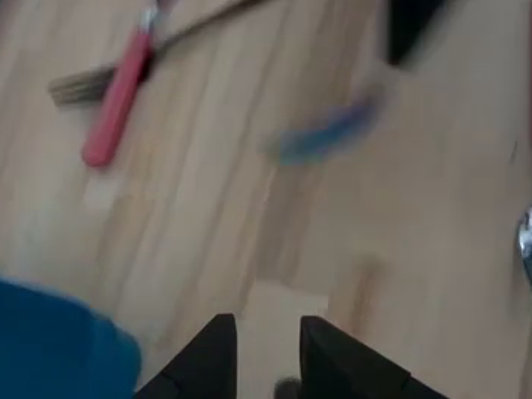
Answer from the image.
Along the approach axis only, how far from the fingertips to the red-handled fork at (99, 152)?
202 mm

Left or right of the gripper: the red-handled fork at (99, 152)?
left

